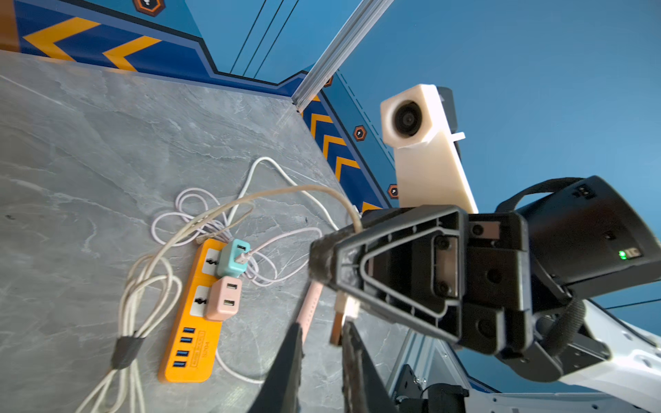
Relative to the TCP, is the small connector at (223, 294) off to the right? No.
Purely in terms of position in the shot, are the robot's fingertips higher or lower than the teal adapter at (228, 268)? The robot's fingertips are lower in the shot.
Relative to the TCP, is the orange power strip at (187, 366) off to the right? No.
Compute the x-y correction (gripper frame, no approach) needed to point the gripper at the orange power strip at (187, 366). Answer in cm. It's 15.0 centimeters to the left and 17.8 centimeters down.
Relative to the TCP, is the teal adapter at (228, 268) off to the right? No.
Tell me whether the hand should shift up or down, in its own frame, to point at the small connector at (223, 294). For pointing at the small connector at (223, 294), the required vertical shift in the tool frame is down.
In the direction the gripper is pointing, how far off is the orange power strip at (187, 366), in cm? 8.9 centimeters or so.
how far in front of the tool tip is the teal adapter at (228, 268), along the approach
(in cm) 16.3 centimeters more.
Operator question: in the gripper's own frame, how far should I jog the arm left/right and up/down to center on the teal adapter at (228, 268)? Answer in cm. The sideways and vertical offset from the gripper's axis to the teal adapter at (228, 268) is 11.9 centimeters to the left and 11.3 centimeters down.
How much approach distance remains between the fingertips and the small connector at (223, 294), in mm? Looks like 133 millimeters.
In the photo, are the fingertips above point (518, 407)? Yes.
